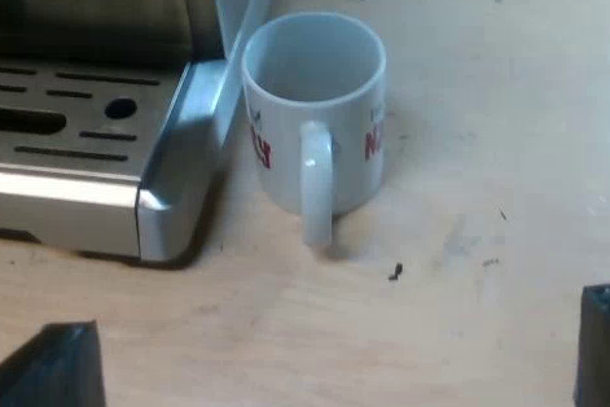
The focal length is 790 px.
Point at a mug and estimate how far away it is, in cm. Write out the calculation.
Position in the image: (311, 65)
Edge pixels: (314, 12), (314, 245)
Size in the image = 245 − 12 = 233 px
True size ≈ 13.9 cm
Depth = focal length × true size / size in the image = 790 × 13.9 / 233 = 47.1 cm
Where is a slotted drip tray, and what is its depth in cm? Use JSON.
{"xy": [75, 117], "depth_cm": 46.8}
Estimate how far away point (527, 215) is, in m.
0.485
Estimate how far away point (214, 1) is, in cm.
48.1
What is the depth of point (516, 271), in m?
0.458
